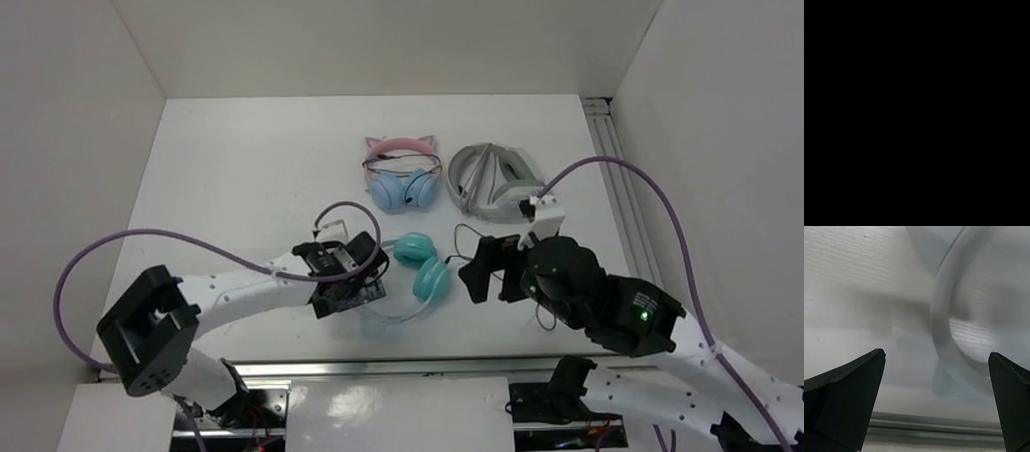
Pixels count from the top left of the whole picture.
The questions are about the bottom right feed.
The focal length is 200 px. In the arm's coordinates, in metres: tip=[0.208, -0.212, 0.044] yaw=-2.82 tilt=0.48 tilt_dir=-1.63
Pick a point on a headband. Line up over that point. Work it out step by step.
Headband: at (939, 317)
Where the gripper would land: (930, 335)
Offset right in the picture ≈ 0.009 m
Offset up in the picture ≈ 0.016 m
Picture right, in the arm's axes = (cos(yaw), sin(yaw)) = (cos(-2.82), sin(-2.82)) = (-0.949, -0.316)
Picture up, in the arm's axes = (-sin(yaw), cos(yaw)) = (0.316, -0.949)
Move = offset right × picture right + offset up × picture up = 0.009 × (-0.949, -0.316) + 0.016 × (0.316, -0.949) = (-0.003, -0.018) m
Goal = tip + move = (0.208, -0.212) + (-0.003, -0.018) = (0.205, -0.230) m
Distance to move = √((-0.003)² + (-0.018)²) = 0.018 m
Lined up before moving (within 0.02 m)? 0.018 < 0.02, so yes
